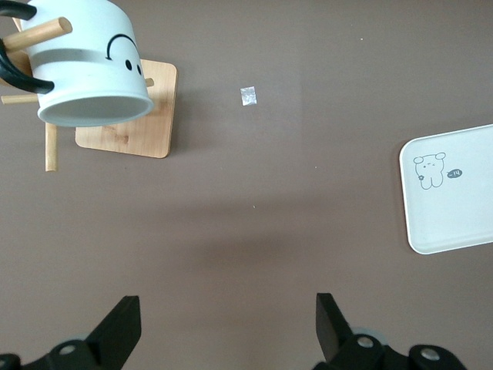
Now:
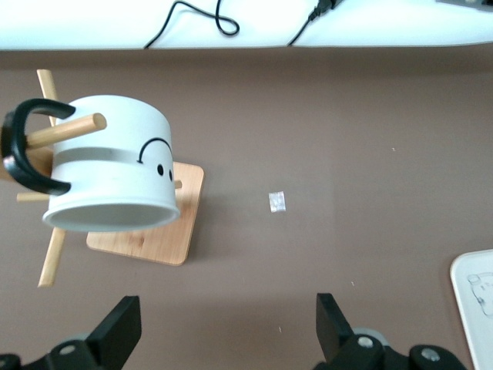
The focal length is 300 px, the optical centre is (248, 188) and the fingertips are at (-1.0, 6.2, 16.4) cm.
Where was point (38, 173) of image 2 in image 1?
[23, 74]
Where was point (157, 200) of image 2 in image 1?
[130, 92]
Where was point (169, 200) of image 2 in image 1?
[141, 92]
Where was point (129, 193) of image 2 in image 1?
[104, 87]
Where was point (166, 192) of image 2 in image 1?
[137, 85]
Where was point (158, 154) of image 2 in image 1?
[124, 50]
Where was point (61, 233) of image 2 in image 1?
[53, 128]
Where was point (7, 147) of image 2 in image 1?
out of view
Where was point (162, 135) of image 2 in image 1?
[125, 31]
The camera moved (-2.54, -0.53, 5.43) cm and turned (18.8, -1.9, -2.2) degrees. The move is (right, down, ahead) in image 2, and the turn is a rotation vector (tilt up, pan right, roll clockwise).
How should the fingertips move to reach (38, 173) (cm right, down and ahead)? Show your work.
In image 1: (23, 74)
Lens distortion: small
With the camera's turn undone = (23, 74) rotated by (-18.8, 1.9, 2.2) degrees = (55, 171)
Parallax in x = 55 − 38 = 17 px
Pixels from centre = 55 − 248 = -193 px
Depth = (focal length × move right − pixels from centre × move ahead) ÷ parallax = (300 × (-2.54) − (-193) × 5.43) ÷ 17 = (-762 − (-1047.99)) ÷ 17 = 285.99 ÷ 17 = 16.8 cm
Right of the camera ≈ -11.9 cm
Down from the camera ≈ -0.8 cm
Offset = (right, down, depth) − fingertips = (-11.9, -0.8, 16.8) − (-1.0, 6.2, 16.4) = (-10.9, -7.0, 0.4) cm
Between the fingers? no
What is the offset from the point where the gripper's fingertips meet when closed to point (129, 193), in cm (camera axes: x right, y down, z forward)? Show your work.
In image 1: (104, 87)
Lens distortion: small
With the camera's turn undone = (104, 87) rotated by (-18.8, 1.9, 2.2) degrees = (125, 185)
Parallax in y = 185 − 193 = -8 px, too small to triangulate
Estimated depth ≈ 20.0 cm
Right of the camera ≈ -8.1 cm
Down from the camera ≈ 0.3 cm
Offset = (right, down, depth) − fingertips = (-8.1, 0.3, 20.0) − (-1.0, 6.2, 16.4) = (-7.1, -5.9, 3.6) cm
Between the fingers? no
